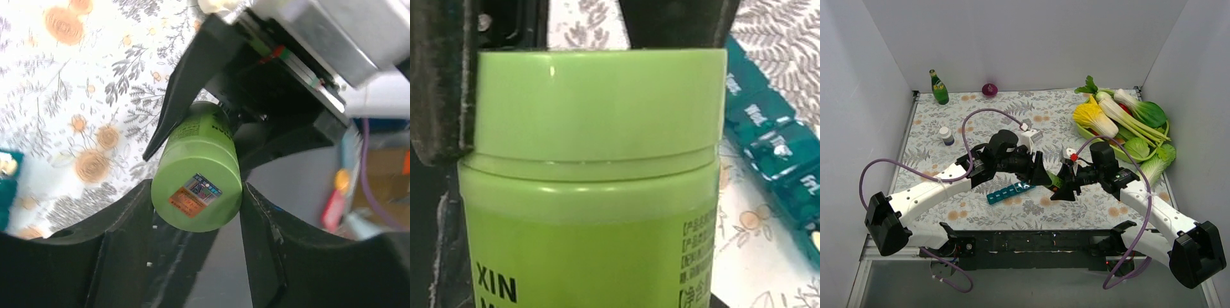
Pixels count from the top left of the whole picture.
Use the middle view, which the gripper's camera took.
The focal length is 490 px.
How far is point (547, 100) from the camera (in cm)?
6.8
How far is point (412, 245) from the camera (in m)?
0.363
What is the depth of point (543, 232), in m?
0.074
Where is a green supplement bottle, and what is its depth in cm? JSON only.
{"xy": [593, 220], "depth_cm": 7.3}
